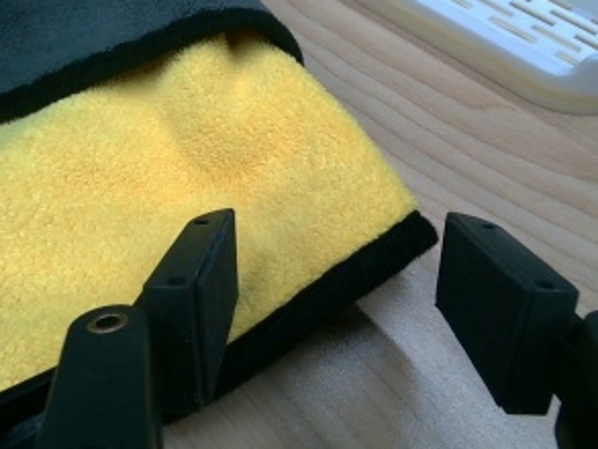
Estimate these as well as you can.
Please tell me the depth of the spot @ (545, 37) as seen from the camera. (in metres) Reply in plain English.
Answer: The spot @ (545, 37) lies at roughly 0.19 m from the camera.
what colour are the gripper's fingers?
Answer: the gripper's fingers are black.
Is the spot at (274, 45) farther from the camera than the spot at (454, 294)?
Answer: Yes.
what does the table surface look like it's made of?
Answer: light wood or wood-look material
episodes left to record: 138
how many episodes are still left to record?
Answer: 138 episodes
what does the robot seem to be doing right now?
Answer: reaching to grab a cloth's corner
